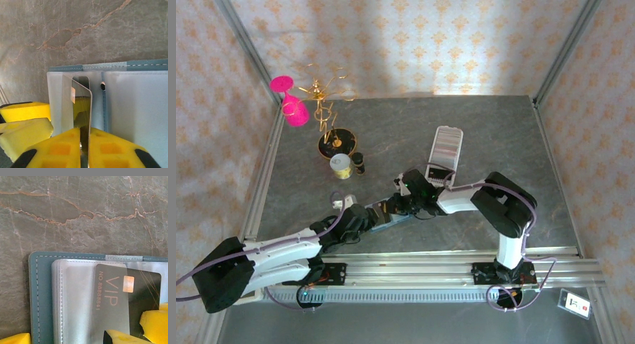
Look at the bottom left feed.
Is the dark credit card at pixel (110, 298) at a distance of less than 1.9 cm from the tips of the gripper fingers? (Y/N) N
